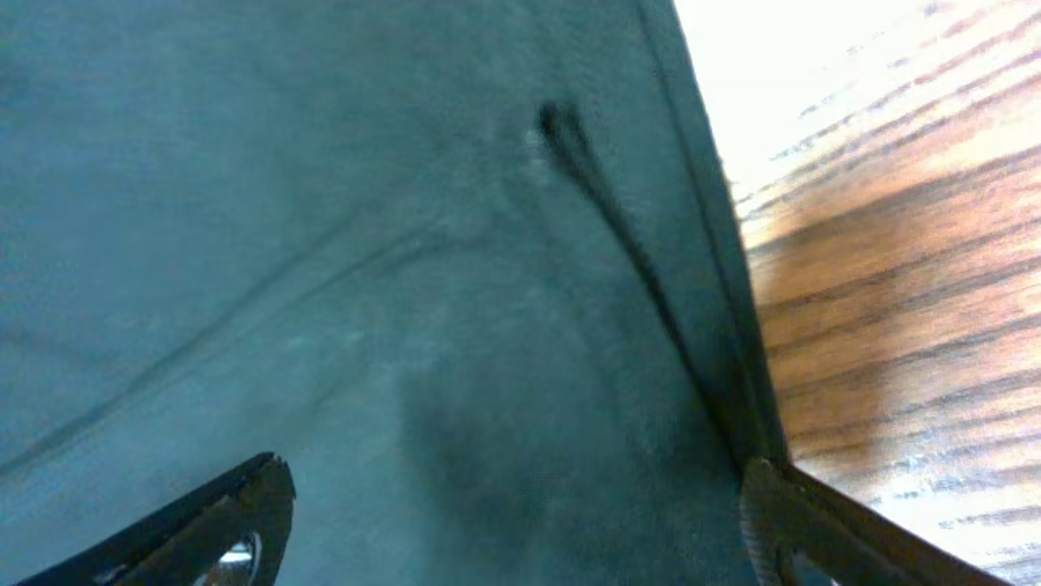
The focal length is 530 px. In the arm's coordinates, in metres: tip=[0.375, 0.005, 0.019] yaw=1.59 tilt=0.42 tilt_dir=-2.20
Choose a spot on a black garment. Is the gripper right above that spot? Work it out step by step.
Black garment: at (322, 271)
Where the gripper would land: (558, 420)
Gap right in the image ≈ -0.065 m
Gap up in the image ≈ 0.031 m
Image right, in the arm's axes = (cos(yaw), sin(yaw)) = (cos(1.59), sin(1.59)) = (-0.019, 1.000)
Image up, in the arm's axes = (-sin(yaw), cos(yaw)) = (-1.000, -0.019)
Move = gap right × image right + gap up × image up = -0.065 × (-0.019, 1.000) + 0.031 × (-1.000, -0.019) = (-0.030, -0.066) m
Target = tip + move = (0.375, 0.005) + (-0.030, -0.066) = (0.345, -0.061) m
Distance to move = √((-0.030)² + (-0.066)²) = 0.072 m
Lined up (within 0.02 m)? 0.072 ≥ 0.02, so no
